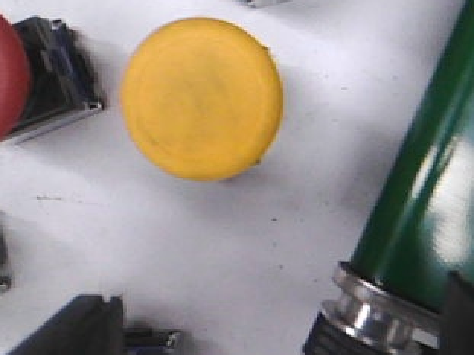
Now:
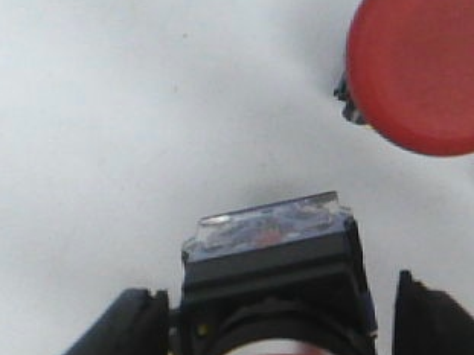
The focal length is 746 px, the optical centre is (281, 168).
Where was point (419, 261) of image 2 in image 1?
hidden
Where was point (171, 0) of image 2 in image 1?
out of view
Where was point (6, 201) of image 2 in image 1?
out of view
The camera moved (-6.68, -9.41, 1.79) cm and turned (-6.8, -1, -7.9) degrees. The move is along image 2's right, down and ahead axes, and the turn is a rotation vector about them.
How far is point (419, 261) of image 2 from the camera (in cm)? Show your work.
In image 1: hidden, so can't triangulate
Depth by eye: about 22.3 cm
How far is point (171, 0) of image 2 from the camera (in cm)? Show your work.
In image 1: out of view, so can't triangulate
Depth by eye: about 21.0 cm
